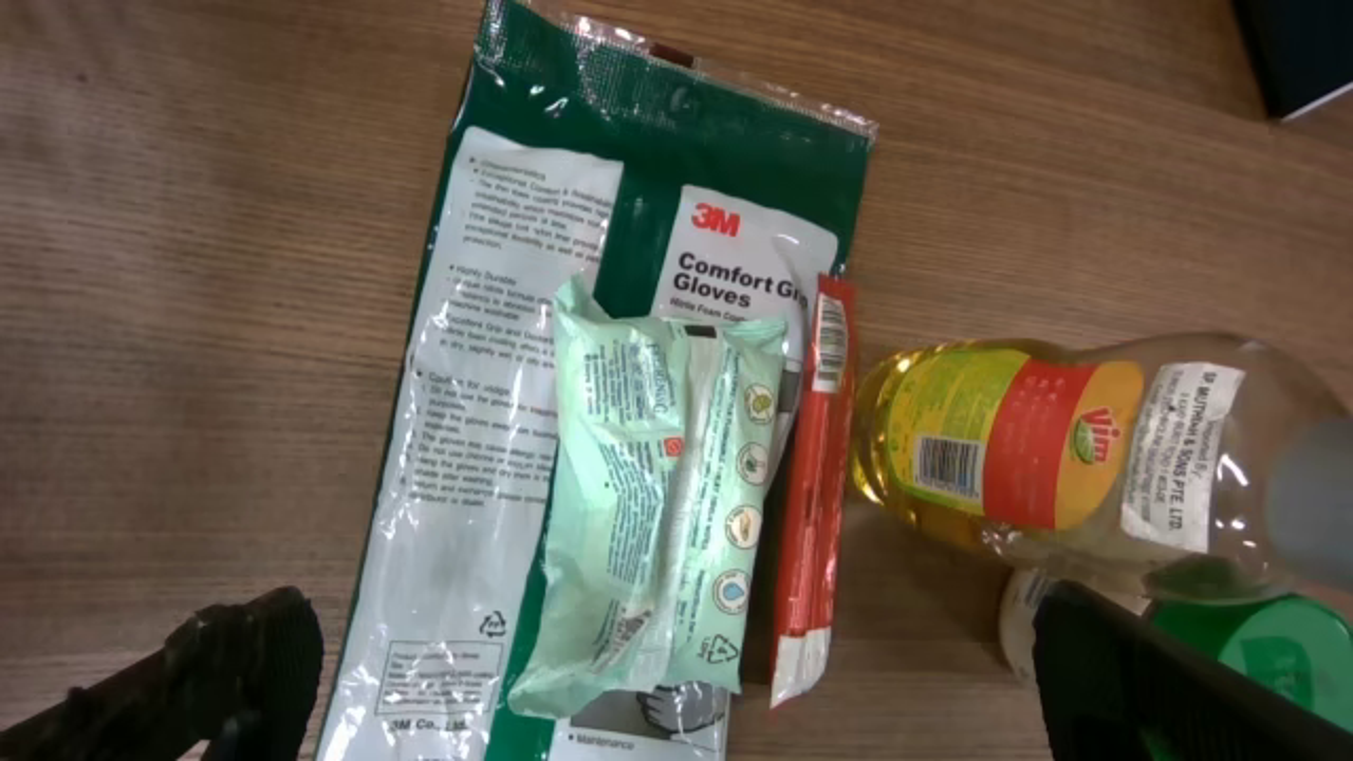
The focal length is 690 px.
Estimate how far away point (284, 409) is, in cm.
21.0
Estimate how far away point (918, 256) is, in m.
0.261
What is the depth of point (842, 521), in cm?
25.5
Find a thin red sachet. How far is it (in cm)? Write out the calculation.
Location: (806, 508)
Endpoints: (795, 696), (834, 275)
Apparent size = sqrt((834 - 795)**2 + (696 - 275)**2) = 423 px
Actual size ~ 14.4 cm
Depth = focal length * actual size / apparent size = 690 * 14.4 / 423 = 23.5 cm
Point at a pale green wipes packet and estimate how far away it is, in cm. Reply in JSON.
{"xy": [643, 508], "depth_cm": 19.1}
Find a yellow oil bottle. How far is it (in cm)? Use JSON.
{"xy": [1039, 457], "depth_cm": 16.4}
